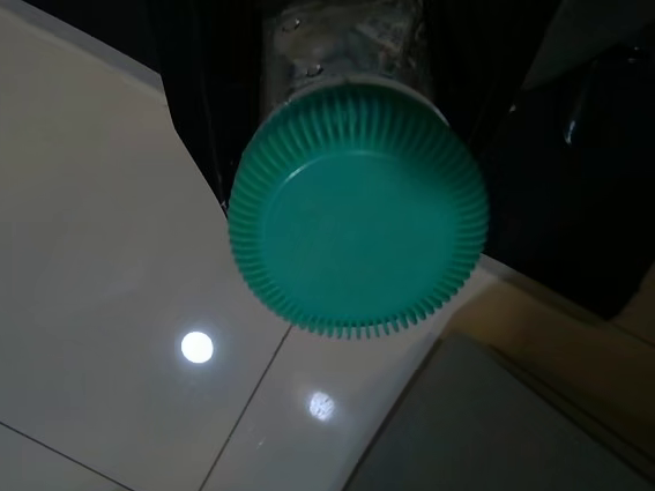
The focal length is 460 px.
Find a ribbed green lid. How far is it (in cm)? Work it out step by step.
Location: (358, 207)
Edges: (259, 297), (448, 129)
Span in the image = √((448 − 259)² + (297 − 129)²) = 253 px
Real span ≈ 3.6 cm
Distance = focal length × real span ÷ span in the image = 460 × 3.6 ÷ 253 = 6.5 cm
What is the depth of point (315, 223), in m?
0.06
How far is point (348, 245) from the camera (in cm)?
6.5
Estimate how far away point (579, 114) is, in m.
0.57
